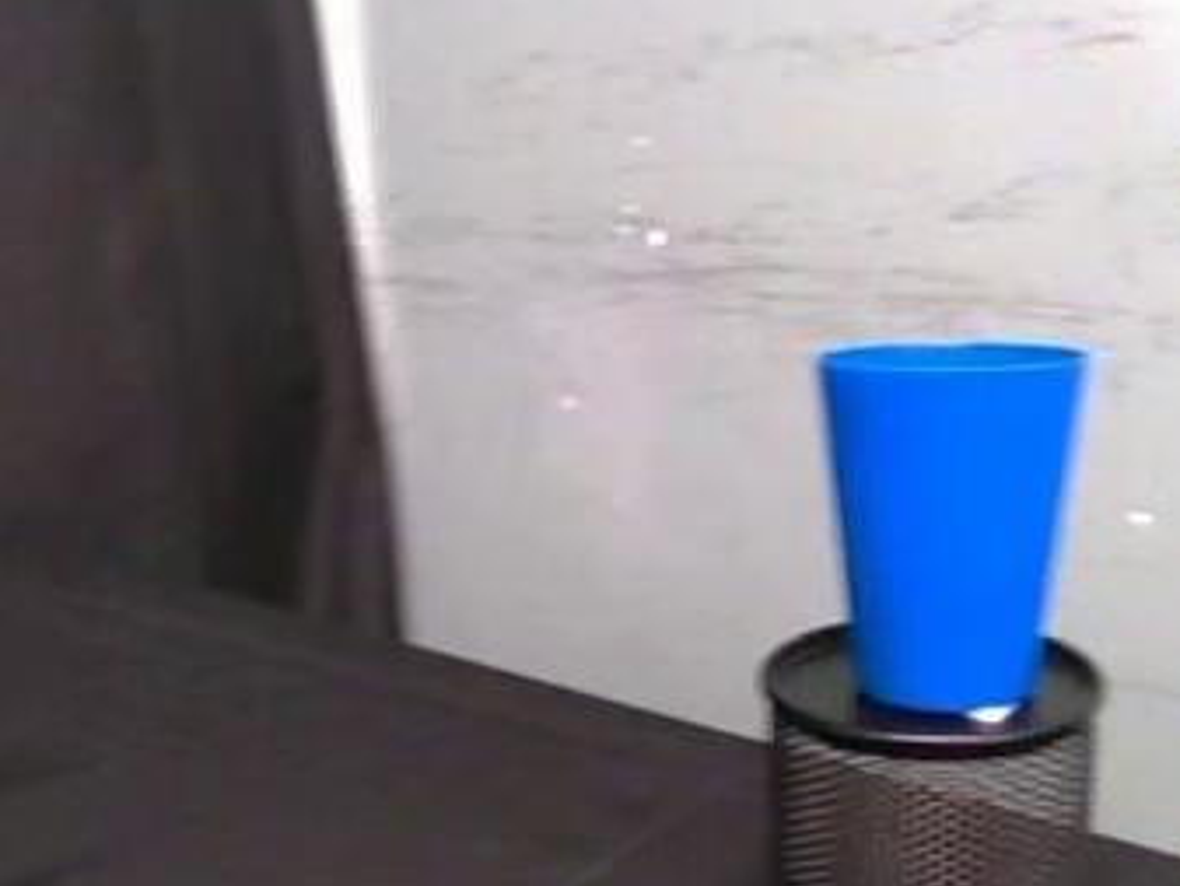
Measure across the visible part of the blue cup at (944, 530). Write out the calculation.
True size ≈ 4.9 cm
Edge pixels: (842, 530), (1059, 530)
Size in the image = 1059 − 842 = 217 px
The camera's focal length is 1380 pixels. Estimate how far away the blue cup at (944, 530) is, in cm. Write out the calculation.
Depth = focal length × true size / size in the image = 1380 × 4.9 / 217 = 31.2 cm
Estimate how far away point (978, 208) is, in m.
0.731
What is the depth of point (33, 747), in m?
0.575
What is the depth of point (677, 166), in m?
0.861
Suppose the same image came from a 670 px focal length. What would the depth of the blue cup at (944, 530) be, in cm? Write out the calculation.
Depth = focal length × true size / size in the image = 670 × 4.9 / 217 = 15.1 cm
